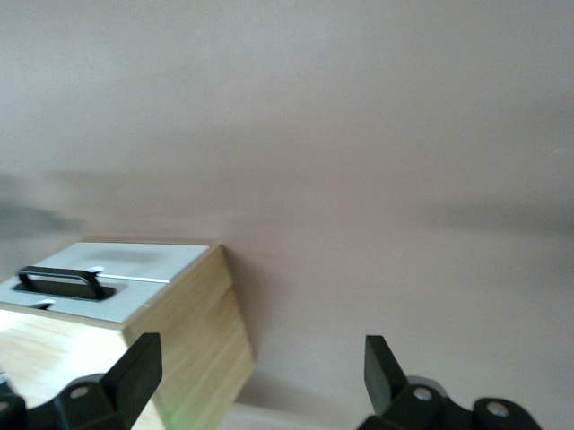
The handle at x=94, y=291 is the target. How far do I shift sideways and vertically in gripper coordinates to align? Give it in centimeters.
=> Left: 24.0 cm; down: 7.1 cm
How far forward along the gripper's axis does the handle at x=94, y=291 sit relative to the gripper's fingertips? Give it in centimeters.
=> About 28.1 cm
